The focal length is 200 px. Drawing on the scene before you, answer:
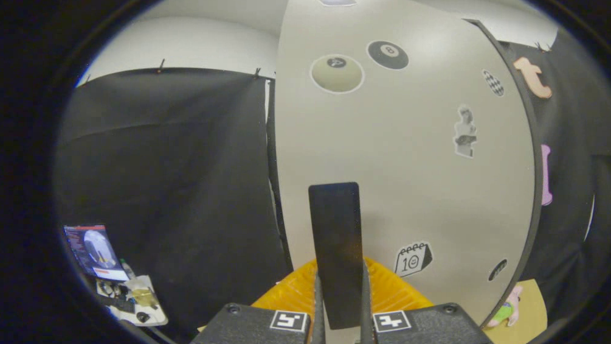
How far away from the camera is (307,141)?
159 mm

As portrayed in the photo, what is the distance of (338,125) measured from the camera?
0.513 ft

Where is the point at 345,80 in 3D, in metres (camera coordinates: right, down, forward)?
(0.031, -0.094, 0.156)

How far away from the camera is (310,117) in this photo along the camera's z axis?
0.159 m

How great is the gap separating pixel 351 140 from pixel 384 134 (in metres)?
0.029

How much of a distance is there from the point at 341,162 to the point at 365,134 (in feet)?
0.108

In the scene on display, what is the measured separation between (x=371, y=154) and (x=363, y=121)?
0.033 metres

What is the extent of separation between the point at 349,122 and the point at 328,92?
3.6 cm

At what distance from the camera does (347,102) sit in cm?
15.6

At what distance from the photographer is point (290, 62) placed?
162mm

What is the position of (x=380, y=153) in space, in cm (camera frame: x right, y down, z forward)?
(6.0, -1.8, 15.3)

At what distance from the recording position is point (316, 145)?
0.158 metres

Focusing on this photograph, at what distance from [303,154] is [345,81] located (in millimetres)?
83

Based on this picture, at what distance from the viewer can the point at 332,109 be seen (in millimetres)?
157

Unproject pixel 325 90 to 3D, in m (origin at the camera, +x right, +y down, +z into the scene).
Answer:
(0.014, -0.081, 0.158)

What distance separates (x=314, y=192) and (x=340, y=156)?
0.184ft

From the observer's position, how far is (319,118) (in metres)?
0.158

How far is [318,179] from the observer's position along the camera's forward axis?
0.157 meters
